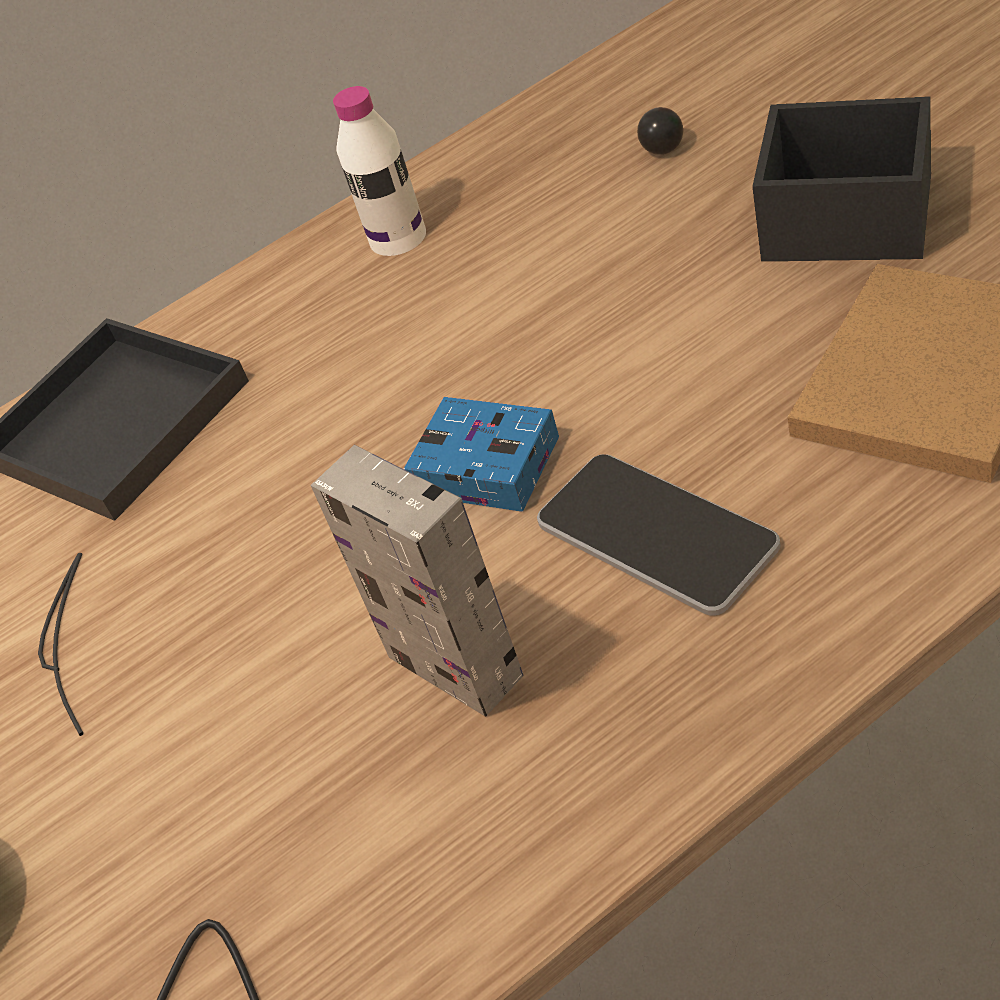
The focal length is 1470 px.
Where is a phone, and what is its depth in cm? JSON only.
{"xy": [660, 533], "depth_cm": 97.8}
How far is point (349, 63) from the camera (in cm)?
307.7
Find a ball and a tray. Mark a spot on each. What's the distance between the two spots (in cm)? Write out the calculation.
Ball: at (660, 130), depth ≈ 125.4 cm
Tray: at (114, 416), depth ≈ 119.9 cm
Offset in the image plane ≈ 51.3 cm
Depth offset = 125.4 - 119.9 = 5.5 cm
Total distance = √(offset in the image plane² + depth offset²) = √(51.3² + 5.5²) = 51.6 cm
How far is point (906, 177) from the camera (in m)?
1.073
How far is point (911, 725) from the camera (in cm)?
172.4
